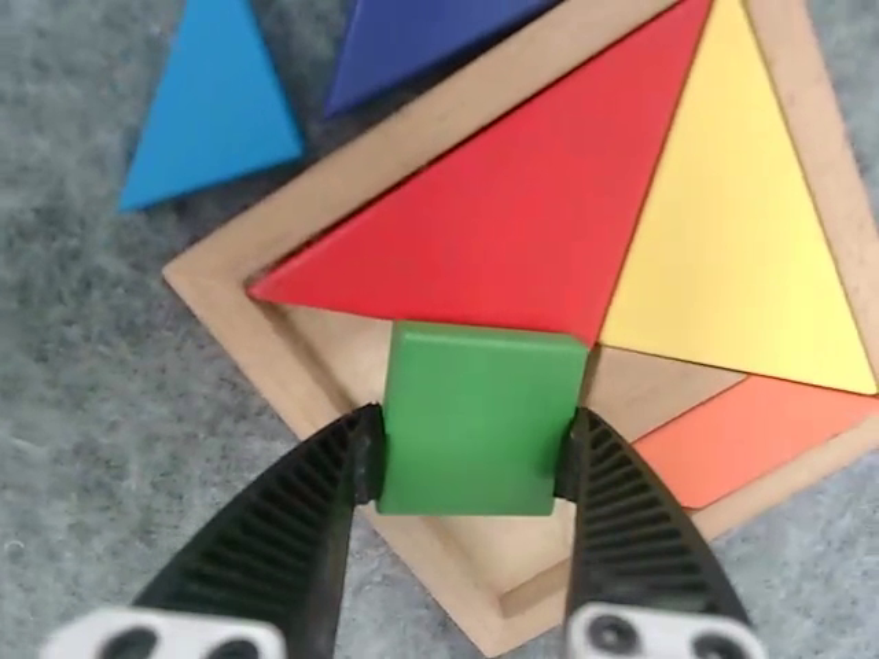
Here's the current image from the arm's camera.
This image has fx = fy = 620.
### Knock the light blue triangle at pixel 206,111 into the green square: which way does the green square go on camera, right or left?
right

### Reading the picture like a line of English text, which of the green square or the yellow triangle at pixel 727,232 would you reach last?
the yellow triangle

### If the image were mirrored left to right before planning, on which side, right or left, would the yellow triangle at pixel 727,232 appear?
left

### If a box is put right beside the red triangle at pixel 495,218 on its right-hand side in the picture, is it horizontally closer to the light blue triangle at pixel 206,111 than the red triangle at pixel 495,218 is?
no

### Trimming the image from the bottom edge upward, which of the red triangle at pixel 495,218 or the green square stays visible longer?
the red triangle

